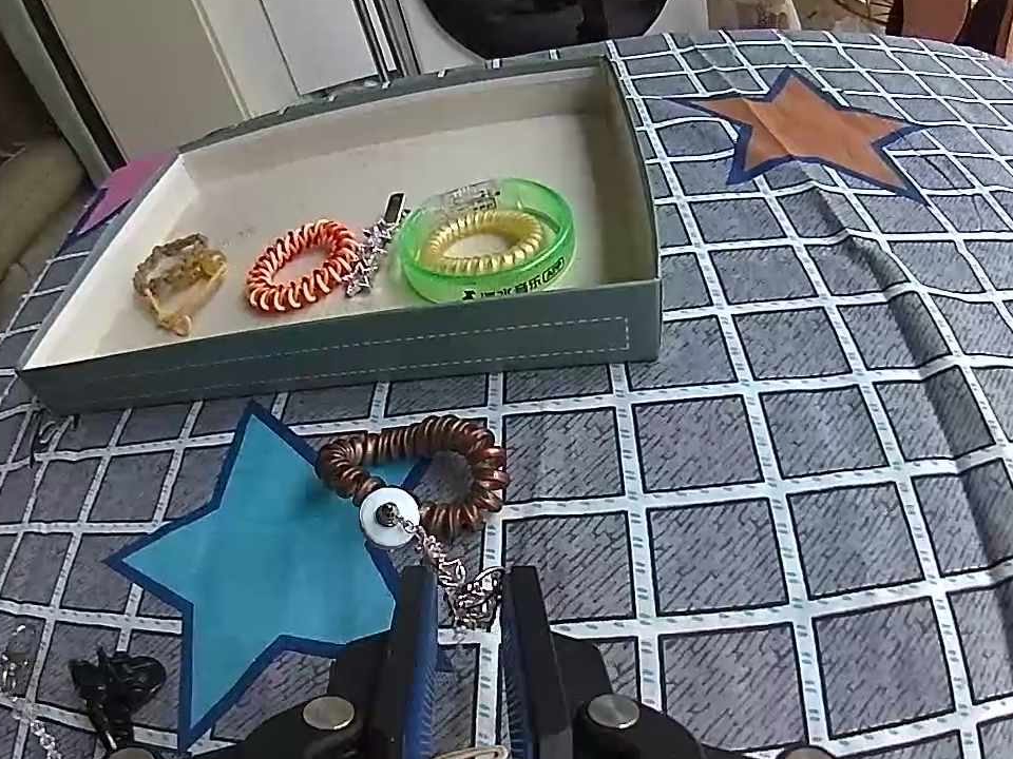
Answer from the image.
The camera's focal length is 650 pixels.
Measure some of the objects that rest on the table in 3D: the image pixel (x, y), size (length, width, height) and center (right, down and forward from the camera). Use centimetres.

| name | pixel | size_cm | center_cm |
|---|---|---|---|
| brown beaded bracelet | [343, 463] | [5.5, 3.4, 2.1] | [-2.7, 2.8, 19.6] |

